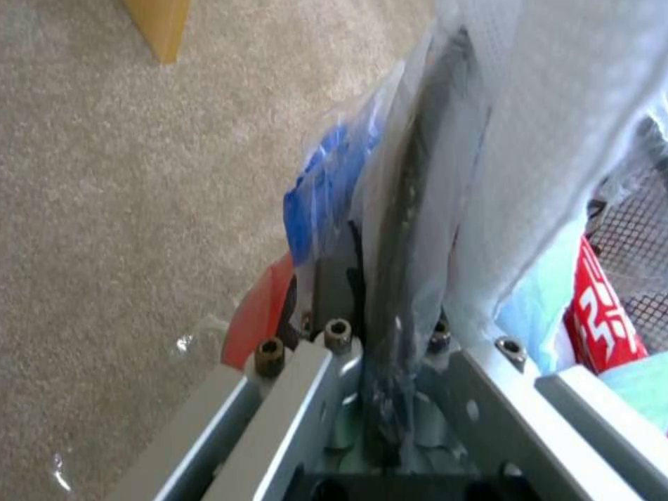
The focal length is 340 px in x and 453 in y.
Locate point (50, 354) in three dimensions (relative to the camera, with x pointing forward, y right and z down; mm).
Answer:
(320, -266, 73)

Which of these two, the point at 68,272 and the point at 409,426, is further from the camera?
the point at 68,272

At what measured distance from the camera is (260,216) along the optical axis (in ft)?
1.662

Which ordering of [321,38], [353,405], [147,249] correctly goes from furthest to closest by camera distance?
[321,38], [147,249], [353,405]

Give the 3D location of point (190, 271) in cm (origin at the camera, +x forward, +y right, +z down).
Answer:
(42.0, -17.7, 1.9)

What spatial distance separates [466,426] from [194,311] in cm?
38.1

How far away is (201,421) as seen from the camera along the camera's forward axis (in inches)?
2.70

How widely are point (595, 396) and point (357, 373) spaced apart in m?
0.053

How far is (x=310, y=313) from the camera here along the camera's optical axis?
0.107 m

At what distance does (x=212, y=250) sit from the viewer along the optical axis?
1.464ft

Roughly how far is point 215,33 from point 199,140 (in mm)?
172

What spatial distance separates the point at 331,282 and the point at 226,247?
380 mm

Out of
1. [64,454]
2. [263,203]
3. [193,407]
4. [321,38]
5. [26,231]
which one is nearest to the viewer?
[193,407]

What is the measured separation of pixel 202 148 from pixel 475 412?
1.568 feet

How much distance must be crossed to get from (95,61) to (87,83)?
1.21 inches

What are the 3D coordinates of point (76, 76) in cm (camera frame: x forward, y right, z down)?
(41.0, -31.1, -15.7)

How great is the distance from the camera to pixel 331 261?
111mm

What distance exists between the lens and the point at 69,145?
383 mm

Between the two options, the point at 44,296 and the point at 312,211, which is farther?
the point at 44,296

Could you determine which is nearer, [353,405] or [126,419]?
[353,405]

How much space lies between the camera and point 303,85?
653mm

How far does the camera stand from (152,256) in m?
0.400

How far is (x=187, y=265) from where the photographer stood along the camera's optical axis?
421 millimetres
